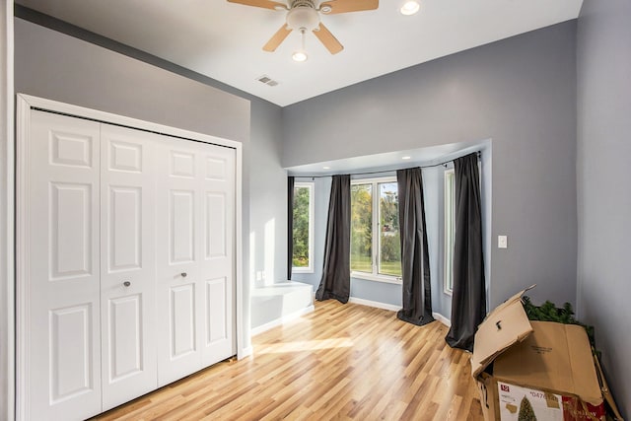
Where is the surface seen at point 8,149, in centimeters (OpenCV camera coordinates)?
(-172, -34, 167)

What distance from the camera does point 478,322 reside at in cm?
308

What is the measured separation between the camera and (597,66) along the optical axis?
76.4 inches

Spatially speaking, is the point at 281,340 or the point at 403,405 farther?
the point at 281,340

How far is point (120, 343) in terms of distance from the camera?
7.20 feet

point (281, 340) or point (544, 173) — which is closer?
point (544, 173)

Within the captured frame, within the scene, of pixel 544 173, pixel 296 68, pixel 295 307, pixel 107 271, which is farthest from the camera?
pixel 295 307

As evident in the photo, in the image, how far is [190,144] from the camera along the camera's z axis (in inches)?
104

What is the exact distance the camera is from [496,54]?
9.25ft

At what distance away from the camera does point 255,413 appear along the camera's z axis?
85.0 inches

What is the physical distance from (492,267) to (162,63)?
396 centimetres

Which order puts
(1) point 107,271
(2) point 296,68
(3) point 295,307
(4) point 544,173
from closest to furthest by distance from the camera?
(1) point 107,271, (4) point 544,173, (2) point 296,68, (3) point 295,307

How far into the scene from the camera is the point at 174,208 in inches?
98.9

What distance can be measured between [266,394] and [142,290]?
1.28 meters

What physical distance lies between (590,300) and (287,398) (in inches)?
90.9

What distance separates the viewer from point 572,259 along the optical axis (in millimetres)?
2479

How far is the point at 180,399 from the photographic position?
7.61 ft

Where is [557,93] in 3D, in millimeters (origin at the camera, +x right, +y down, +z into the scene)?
(2053, -995, 2529)

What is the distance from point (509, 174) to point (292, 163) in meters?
2.81

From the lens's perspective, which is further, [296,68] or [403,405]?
[296,68]

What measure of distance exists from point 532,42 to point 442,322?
10.6 ft

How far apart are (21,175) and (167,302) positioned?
4.27 ft

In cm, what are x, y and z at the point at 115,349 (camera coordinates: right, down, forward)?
(-145, 101, 217)
